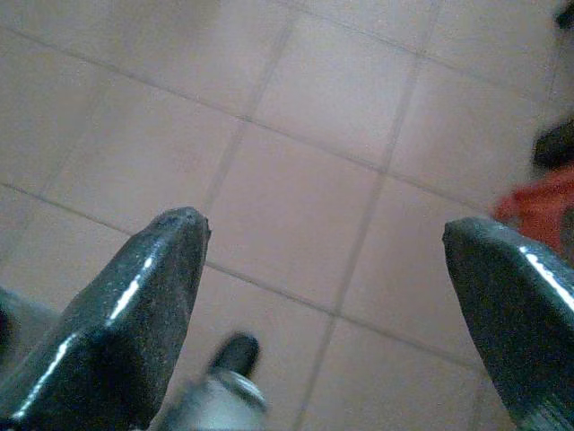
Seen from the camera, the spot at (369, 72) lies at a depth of 81.0 centimeters.
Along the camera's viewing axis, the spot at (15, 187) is 66.6 centimeters out.
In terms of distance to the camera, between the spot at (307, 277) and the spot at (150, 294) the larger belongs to the spot at (307, 277).
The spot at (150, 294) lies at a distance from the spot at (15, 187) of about 76.7 centimeters.
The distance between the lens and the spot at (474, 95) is 84.1 centimeters.
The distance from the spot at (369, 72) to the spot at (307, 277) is 47.1 centimeters.
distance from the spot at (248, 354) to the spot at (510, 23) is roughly 96.4 centimeters
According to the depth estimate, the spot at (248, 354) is 60.3 centimeters from the camera.
